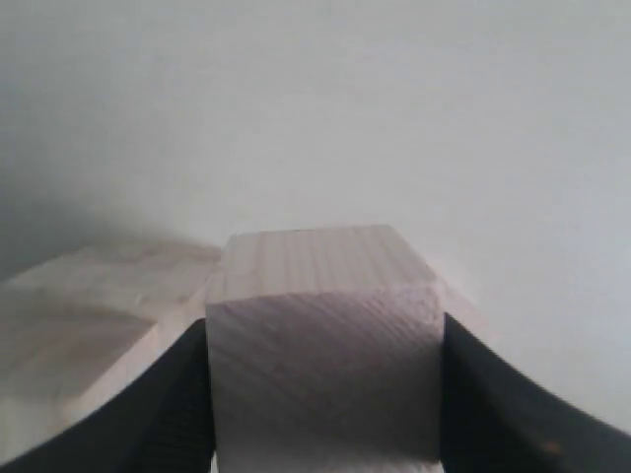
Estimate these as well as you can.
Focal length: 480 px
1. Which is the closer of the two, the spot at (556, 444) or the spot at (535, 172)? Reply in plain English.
The spot at (556, 444), it seems.
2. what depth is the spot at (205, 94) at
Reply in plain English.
Approximately 24.8 cm.
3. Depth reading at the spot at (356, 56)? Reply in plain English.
Around 23.8 cm.
